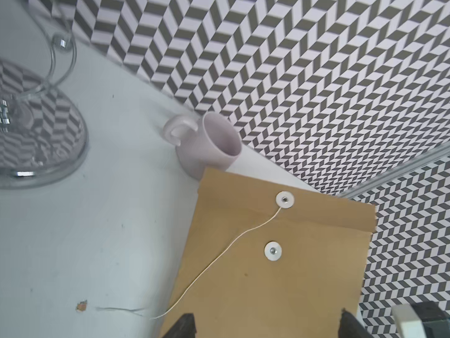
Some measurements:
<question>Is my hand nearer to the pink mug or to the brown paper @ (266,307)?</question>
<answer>brown paper</answer>
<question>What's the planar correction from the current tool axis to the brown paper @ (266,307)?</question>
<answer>right 0.013 m and down 0.153 m</answer>
